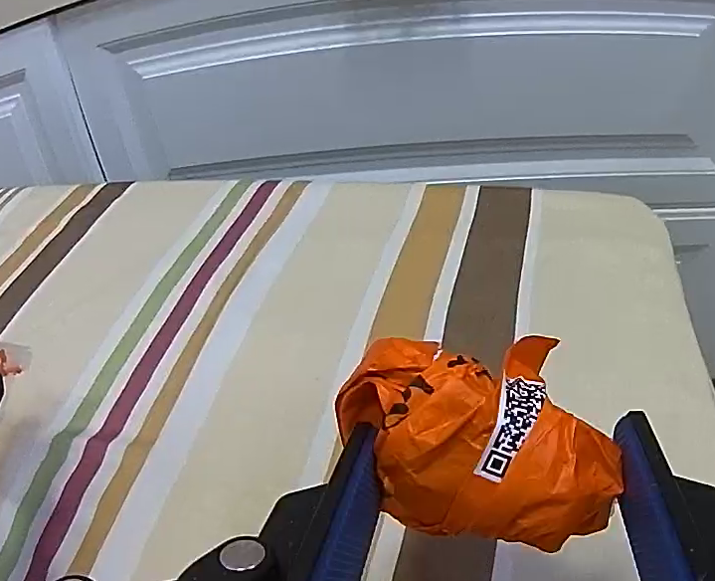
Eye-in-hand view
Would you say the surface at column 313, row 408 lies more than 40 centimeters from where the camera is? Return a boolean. false
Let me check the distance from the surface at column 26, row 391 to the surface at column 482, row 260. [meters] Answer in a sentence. In the real scene, the surface at column 26, row 391 and the surface at column 482, row 260 are separated by 0.237 meters, point to point.
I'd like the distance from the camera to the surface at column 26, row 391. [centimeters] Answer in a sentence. From the lens, the surface at column 26, row 391 is about 27.1 centimeters away.
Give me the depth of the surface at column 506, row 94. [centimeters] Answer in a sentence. The range from the camera to the surface at column 506, row 94 is 56.1 centimeters.
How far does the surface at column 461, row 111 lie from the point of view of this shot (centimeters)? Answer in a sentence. From the lens, the surface at column 461, row 111 is about 57.9 centimeters away.
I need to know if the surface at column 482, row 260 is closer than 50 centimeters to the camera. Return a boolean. true
